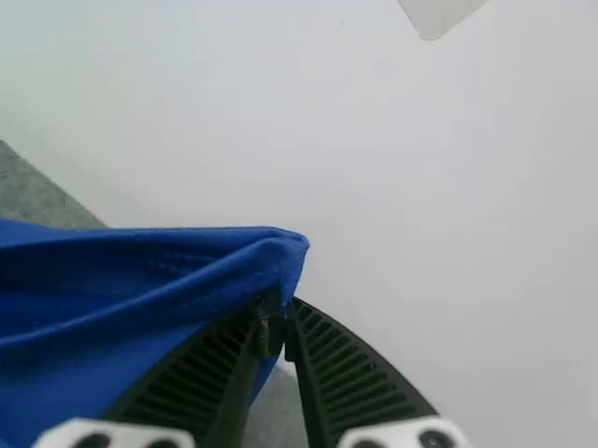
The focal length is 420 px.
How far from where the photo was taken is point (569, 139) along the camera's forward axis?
0.27 metres

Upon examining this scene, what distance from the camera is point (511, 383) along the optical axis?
0.33 meters

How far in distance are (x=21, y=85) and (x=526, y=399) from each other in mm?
484

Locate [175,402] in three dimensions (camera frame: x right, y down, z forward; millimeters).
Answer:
(-26, 35, 82)

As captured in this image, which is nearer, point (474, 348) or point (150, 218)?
point (474, 348)

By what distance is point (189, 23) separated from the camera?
295 mm

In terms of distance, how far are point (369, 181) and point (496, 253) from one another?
103mm

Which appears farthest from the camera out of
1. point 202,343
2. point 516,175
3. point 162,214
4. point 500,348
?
point 162,214

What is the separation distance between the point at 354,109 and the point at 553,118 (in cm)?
12.4

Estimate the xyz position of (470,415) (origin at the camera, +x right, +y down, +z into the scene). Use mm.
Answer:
(133, 157, 347)

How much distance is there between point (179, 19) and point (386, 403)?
0.973ft

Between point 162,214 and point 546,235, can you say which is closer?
point 546,235

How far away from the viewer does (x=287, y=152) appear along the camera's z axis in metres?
0.31

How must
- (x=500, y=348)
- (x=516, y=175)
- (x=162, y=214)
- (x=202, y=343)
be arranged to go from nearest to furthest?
(x=202, y=343) < (x=516, y=175) < (x=500, y=348) < (x=162, y=214)

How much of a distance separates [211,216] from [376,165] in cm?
14.2

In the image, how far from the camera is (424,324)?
1.072ft

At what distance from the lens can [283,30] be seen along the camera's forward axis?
0.28 m

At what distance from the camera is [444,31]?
0.26m

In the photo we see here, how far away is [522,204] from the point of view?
286 millimetres

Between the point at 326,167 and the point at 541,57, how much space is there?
0.15 m

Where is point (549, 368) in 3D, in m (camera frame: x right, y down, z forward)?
(0.180, 0.107, 0.314)

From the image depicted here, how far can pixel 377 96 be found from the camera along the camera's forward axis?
28.0 cm

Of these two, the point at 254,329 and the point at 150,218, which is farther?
the point at 150,218
